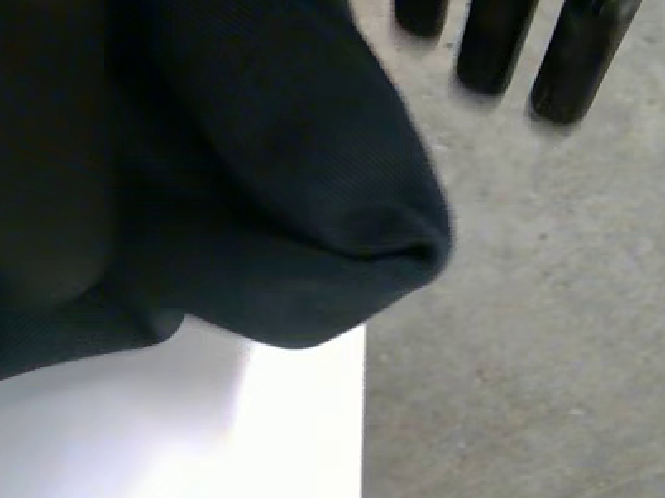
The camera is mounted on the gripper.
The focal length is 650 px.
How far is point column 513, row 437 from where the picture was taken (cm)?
71.3
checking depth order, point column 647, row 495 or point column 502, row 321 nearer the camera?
point column 502, row 321
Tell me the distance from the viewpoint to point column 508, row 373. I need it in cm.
66.6
